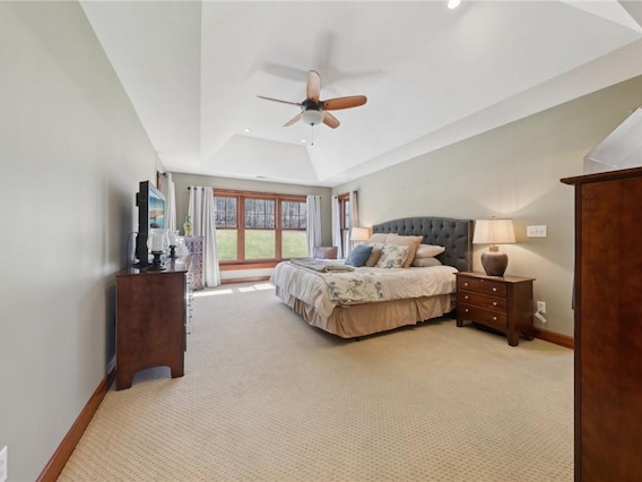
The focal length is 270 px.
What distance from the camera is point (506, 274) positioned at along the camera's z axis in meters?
3.16

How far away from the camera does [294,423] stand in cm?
157

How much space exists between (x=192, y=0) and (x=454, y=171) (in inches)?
138

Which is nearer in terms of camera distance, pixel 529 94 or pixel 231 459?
pixel 231 459

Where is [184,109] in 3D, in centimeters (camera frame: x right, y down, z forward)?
(-144, -140, 287)

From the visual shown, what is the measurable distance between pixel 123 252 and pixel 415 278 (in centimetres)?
299

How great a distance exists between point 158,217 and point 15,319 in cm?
204

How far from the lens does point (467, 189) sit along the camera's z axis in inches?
144

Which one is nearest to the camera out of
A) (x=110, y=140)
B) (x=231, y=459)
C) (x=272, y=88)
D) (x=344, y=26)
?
(x=231, y=459)

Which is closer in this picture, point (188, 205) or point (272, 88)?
point (272, 88)

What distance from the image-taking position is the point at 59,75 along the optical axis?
1.31m

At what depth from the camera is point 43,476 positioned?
44.7 inches

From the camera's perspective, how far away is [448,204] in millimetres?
3938

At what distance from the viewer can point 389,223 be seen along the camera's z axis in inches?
194

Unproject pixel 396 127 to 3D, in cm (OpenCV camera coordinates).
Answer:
(106, -160, 380)

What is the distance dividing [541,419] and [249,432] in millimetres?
1710

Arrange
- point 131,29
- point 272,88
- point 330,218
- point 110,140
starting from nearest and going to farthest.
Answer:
point 131,29, point 110,140, point 272,88, point 330,218

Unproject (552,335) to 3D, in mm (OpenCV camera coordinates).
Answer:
(2365, 964, 2746)

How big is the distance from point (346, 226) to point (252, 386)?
501cm

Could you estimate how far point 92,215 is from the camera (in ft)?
5.74

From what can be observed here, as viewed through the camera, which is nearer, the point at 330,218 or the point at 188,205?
the point at 188,205

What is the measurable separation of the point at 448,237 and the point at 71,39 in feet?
13.3

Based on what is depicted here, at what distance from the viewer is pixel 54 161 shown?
4.19 feet
